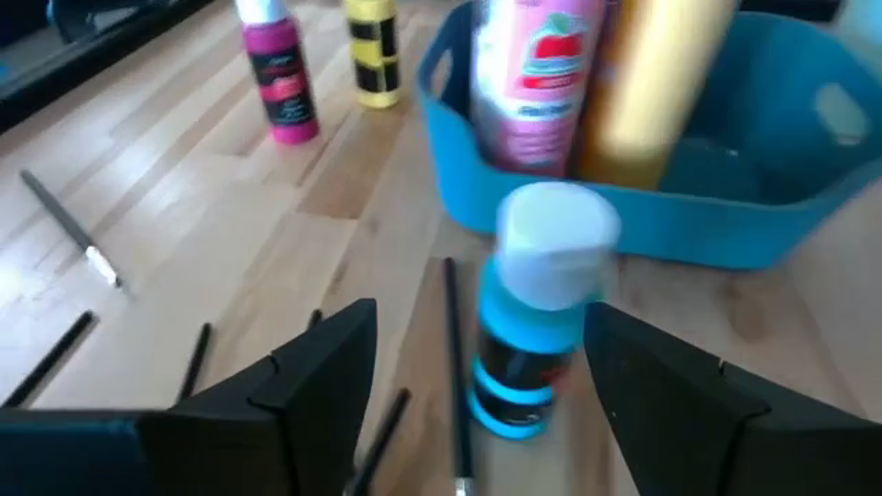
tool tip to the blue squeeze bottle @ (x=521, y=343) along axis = 1 centimeter
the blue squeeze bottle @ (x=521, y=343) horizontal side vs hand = Right
